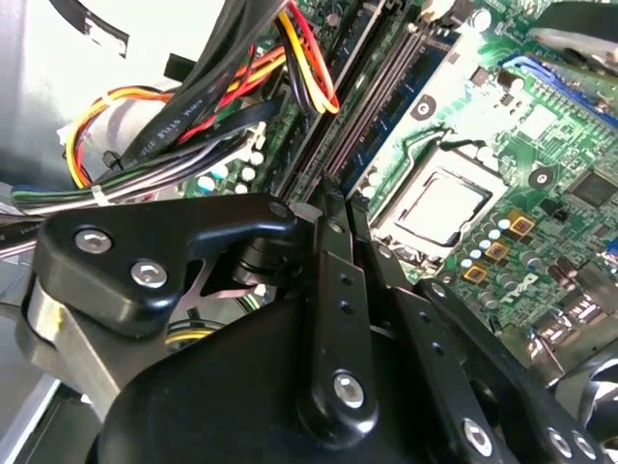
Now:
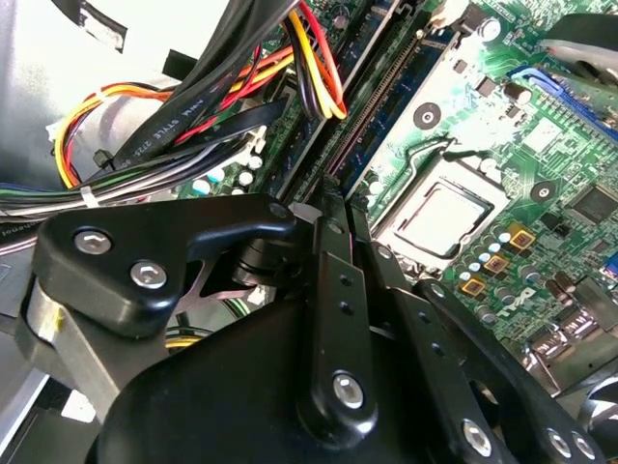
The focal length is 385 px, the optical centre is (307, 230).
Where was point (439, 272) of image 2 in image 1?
[441, 260]
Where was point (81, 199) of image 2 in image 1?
[92, 198]
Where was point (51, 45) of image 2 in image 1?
[59, 53]
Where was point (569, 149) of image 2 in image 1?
[565, 135]
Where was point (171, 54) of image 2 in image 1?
[171, 58]
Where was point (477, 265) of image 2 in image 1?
[478, 252]
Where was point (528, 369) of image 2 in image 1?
[533, 356]
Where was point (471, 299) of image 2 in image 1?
[474, 286]
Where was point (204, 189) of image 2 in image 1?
[208, 186]
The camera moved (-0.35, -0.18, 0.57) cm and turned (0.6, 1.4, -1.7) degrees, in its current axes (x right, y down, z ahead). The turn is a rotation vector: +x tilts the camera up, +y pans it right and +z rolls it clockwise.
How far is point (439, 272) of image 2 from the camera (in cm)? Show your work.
Same point in image 1: (441, 260)
Lens distortion: small
With the camera's turn undone = (441, 260) rotated by (-0.6, -1.4, 1.7) degrees = (430, 268)
Disparity in x = 430 - 439 = -9 px, too small to triangulate
Depth ~ 20.6 cm
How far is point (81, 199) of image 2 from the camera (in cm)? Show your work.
Same point in image 1: (92, 198)
Lens distortion: small
With the camera's turn undone = (92, 198) rotated by (-0.6, -1.4, 1.7) degrees = (81, 195)
Disparity in y = 195 - 199 = -4 px, too small to triangulate
Depth ~ 10.6 cm
